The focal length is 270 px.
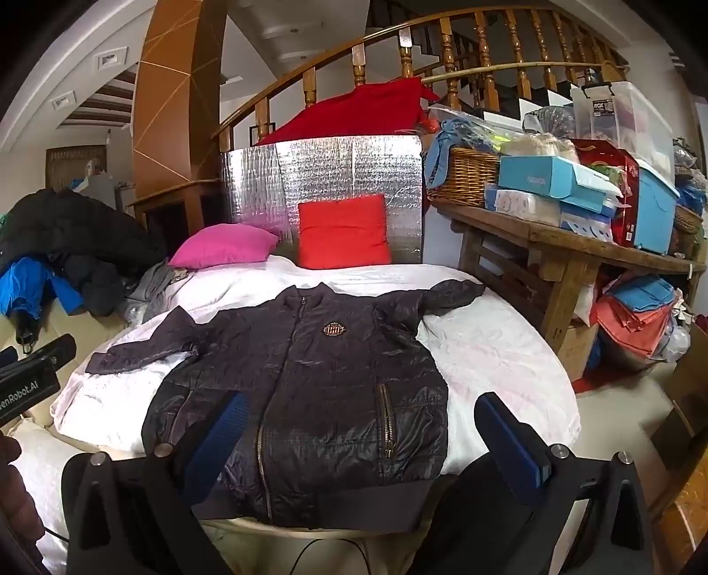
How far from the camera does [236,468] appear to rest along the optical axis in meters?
0.31

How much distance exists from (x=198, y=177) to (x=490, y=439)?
54.92 inches

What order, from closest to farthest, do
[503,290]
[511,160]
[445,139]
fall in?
[511,160]
[445,139]
[503,290]

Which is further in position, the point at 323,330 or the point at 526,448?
the point at 323,330

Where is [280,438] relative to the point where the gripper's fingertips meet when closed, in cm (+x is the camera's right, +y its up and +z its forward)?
(-10.3, -13.3, 19.5)

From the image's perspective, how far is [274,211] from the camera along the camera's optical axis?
125.6 cm

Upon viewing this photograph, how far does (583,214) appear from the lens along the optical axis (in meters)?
0.52

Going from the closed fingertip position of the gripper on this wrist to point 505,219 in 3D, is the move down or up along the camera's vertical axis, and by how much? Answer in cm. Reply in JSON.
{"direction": "up", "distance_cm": 28.3}

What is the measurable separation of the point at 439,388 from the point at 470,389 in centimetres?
8.6

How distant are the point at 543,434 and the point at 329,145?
1.33m

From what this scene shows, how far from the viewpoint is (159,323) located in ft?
2.33

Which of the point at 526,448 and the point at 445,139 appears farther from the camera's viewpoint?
the point at 445,139

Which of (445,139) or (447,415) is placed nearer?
(447,415)

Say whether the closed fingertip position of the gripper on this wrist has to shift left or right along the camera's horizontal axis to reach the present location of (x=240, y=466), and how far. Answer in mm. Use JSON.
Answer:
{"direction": "left", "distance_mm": 163}

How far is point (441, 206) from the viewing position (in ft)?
3.60

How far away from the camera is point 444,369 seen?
489 mm

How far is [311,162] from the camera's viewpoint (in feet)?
3.78

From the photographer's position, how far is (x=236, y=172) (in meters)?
1.14

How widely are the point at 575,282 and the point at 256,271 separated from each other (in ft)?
3.41

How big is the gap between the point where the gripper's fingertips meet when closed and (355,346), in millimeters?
408

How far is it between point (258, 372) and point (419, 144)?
46.95 inches

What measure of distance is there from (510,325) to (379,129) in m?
1.04

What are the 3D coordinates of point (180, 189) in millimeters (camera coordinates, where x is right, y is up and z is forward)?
(-807, 553, 960)

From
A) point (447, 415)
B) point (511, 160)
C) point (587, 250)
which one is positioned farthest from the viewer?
point (511, 160)

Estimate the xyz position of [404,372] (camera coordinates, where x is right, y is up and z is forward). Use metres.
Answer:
(0.079, -0.105, 0.454)

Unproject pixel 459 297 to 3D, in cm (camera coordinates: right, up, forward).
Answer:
(26.9, 3.6, 69.1)

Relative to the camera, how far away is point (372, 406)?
1.232 ft
